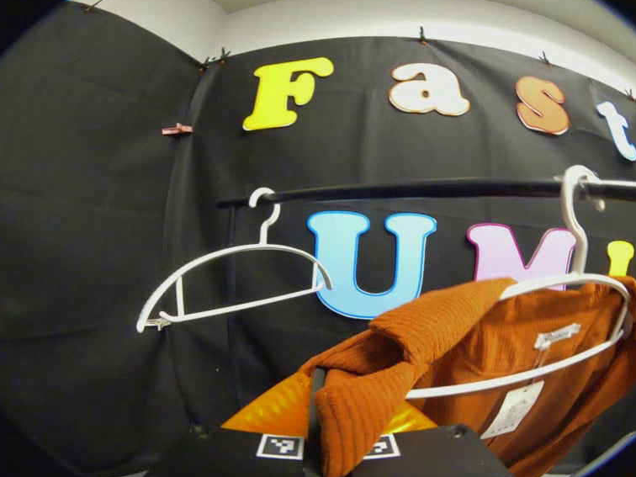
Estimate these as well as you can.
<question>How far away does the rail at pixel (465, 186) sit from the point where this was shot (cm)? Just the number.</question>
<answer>19.8</answer>
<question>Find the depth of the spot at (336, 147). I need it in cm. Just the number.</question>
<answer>73.6</answer>
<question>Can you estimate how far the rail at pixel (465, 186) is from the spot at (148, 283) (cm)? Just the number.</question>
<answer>92.0</answer>
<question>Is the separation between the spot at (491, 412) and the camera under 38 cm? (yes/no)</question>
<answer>yes</answer>
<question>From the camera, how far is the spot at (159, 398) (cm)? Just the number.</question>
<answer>69.0</answer>
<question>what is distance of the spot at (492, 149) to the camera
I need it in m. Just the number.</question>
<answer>0.600</answer>
